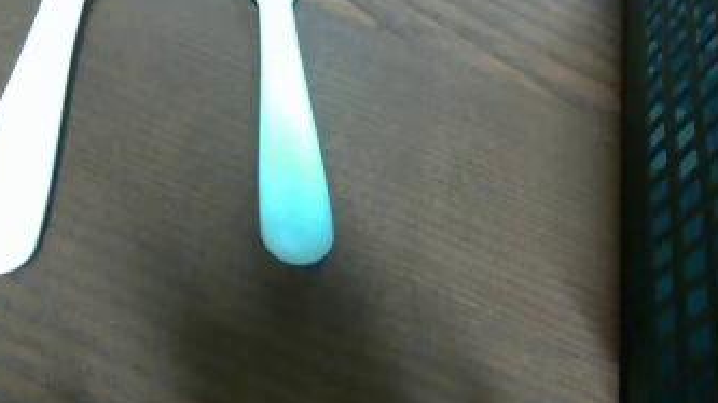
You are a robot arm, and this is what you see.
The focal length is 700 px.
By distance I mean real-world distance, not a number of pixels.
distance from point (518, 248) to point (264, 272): 3.5 in
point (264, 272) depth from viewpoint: 8.1 in
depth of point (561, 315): 9.0 in
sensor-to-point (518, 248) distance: 9.4 in
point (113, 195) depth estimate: 8.1 in
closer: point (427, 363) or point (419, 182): point (427, 363)
